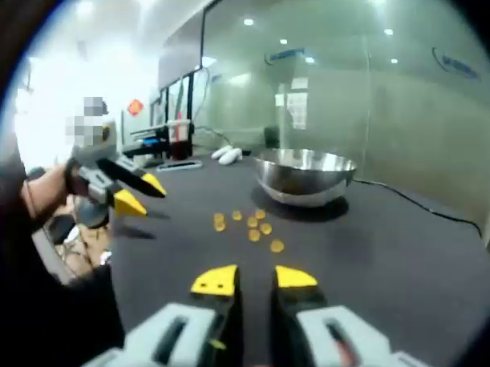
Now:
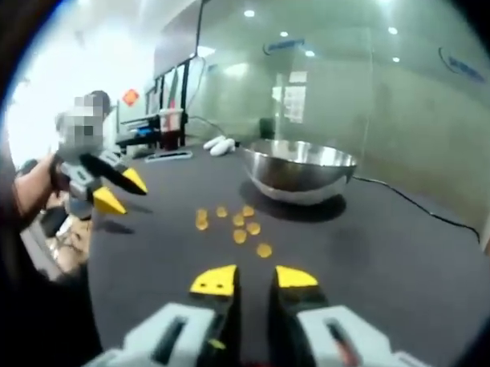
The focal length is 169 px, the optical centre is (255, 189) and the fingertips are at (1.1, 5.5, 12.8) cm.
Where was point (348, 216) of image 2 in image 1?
[351, 217]
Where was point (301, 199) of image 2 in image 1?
[307, 201]
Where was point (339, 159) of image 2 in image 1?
[340, 164]
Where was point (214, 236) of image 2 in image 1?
[231, 236]
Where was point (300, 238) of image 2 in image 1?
[307, 236]
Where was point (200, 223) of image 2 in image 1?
[218, 225]
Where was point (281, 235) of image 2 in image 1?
[290, 235]
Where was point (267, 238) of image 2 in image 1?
[278, 236]
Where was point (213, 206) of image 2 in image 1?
[228, 210]
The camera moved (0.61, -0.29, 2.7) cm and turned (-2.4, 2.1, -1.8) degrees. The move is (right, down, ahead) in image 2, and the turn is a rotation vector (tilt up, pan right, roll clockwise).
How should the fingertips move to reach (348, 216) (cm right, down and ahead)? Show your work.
Match in image 1: (351, 217)
Lens distortion: too large to triangulate
Depth by eye ≈ 25.4 cm
Right of the camera ≈ 15.8 cm
Down from the camera ≈ 4.6 cm
Offset = (right, down, depth) - fingertips = (15.8, 4.6, 25.4) - (1.1, 5.5, 12.8) = (14.7, -0.9, 12.6) cm
Between the fingers? no
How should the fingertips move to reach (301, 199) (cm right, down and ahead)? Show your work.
Match in image 1: (307, 201)
Lens distortion: small
Corrected for the turn = (307, 201) rotated by (2.4, -2.1, 1.8) degrees = (300, 195)
Shift in y = 195 - 199 = -4 px, too small to triangulate
Depth by eye ≈ 22.6 cm
Right of the camera ≈ 6.3 cm
Down from the camera ≈ 1.3 cm
Offset = (right, down, depth) - fingertips = (6.3, 1.3, 22.6) - (1.1, 5.5, 12.8) = (5.2, -4.2, 9.8) cm
Between the fingers? no
